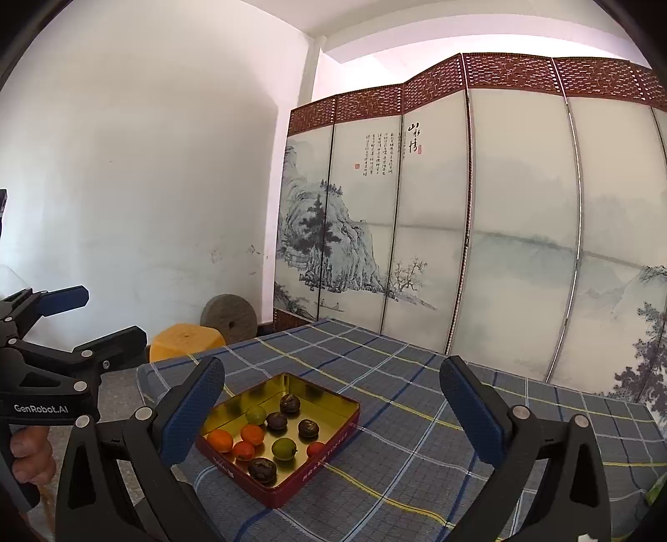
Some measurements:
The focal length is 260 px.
Operator: Using depth, how far is the blue-grey plaid cloth at 438,417 from the spot at 431,339?
Robot: 728 millimeters
Operator: The spot at 467,386 and the blue-grey plaid cloth at 438,417: which is further from the camera?
Robot: The blue-grey plaid cloth at 438,417
Operator: Tell me the distance from the viewpoint to the spot at 354,209.
Robot: 1504 millimeters
